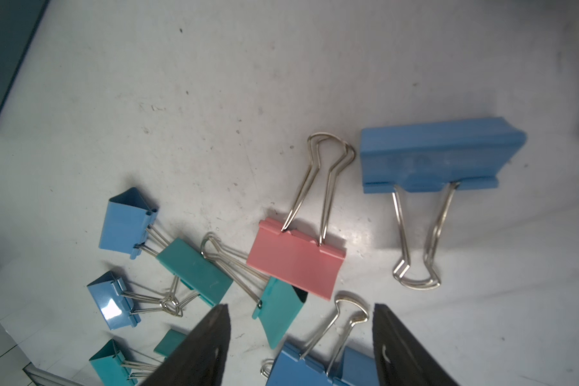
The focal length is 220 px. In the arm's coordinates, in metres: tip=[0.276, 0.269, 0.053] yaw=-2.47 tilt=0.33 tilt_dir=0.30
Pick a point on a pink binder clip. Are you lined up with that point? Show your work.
Pink binder clip: pixel (294, 258)
Going straight down, the gripper lands at: (315, 278)
Error right in the picture ≈ -0.013 m
Error up in the picture ≈ 0.008 m
Picture right, in the arm's axes = (cos(yaw), sin(yaw)) = (cos(-2.47), sin(-2.47)) = (-0.783, -0.622)
Picture up, in the arm's axes = (-sin(yaw), cos(yaw)) = (0.622, -0.783)
Move = error right · picture right + error up · picture up = -0.013 · (-0.783, -0.622) + 0.008 · (0.622, -0.783) = (0.015, 0.002) m
New position = tip + move = (0.276, 0.269) + (0.015, 0.002) = (0.291, 0.271) m
Distance to move = √(0.015² + 0.002²) = 0.015 m
Lined up (within 0.02 m)? 0.015 < 0.02, so yes
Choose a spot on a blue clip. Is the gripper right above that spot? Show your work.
Blue clip: pixel (129, 215)
Going straight down, the gripper lands at: (315, 278)
Error right in the picture ≈ -0.131 m
Error up in the picture ≈ 0.017 m
Picture right, in the arm's axes = (cos(yaw), sin(yaw)) = (cos(-2.47), sin(-2.47)) = (-0.783, -0.622)
Picture up, in the arm's axes = (-sin(yaw), cos(yaw)) = (0.622, -0.783)
Move = error right · picture right + error up · picture up = -0.131 · (-0.783, -0.622) + 0.017 · (0.622, -0.783) = (0.113, 0.068) m
New position = tip + move = (0.276, 0.269) + (0.113, 0.068) = (0.389, 0.337) m
Distance to move = √(0.113² + 0.068²) = 0.132 m
Lined up (within 0.02 m)? 0.132 ≥ 0.02, so no
